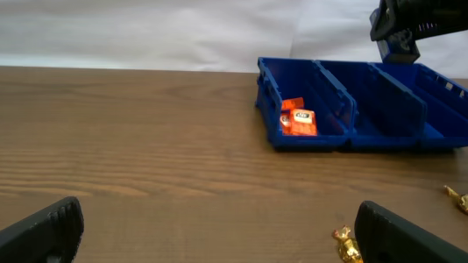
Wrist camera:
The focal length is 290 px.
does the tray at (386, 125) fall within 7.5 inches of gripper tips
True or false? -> False.
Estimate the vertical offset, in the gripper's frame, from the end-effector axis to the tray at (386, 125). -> 5.5 inches down.
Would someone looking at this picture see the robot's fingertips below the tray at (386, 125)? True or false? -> True.
